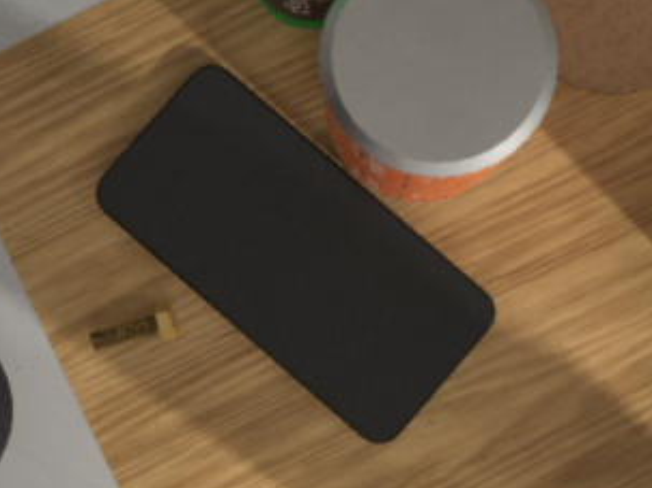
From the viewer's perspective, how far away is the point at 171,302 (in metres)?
0.48

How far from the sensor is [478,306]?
0.47 metres

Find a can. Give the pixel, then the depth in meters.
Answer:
[435,69], 0.374 meters

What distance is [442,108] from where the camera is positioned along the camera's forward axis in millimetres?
374

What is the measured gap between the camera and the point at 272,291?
0.47 m
